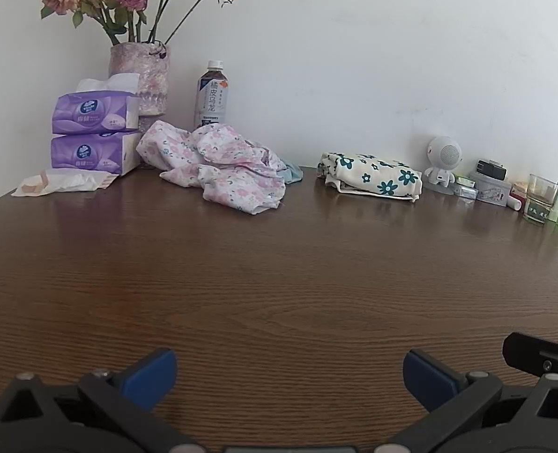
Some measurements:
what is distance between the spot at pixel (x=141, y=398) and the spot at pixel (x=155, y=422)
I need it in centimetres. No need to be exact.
My estimate is 4cm.
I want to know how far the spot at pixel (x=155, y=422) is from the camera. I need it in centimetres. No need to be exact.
Depth: 6cm.
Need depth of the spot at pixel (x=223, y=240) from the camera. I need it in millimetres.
The camera is 330mm from the spot at pixel (x=223, y=240).
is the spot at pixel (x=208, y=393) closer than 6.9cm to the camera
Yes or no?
no
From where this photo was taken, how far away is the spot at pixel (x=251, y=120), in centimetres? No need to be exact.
Roughly 74cm from the viewpoint.
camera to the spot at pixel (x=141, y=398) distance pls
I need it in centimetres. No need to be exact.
It's 10cm away.
